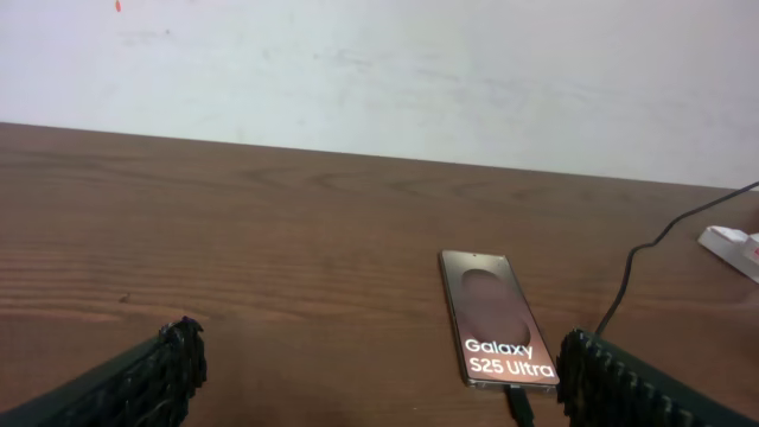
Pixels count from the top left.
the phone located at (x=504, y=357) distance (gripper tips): 243 millimeters
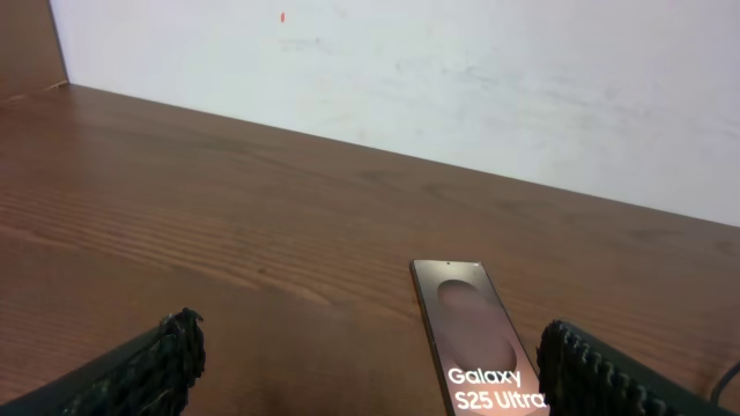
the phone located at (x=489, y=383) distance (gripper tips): 216 millimeters
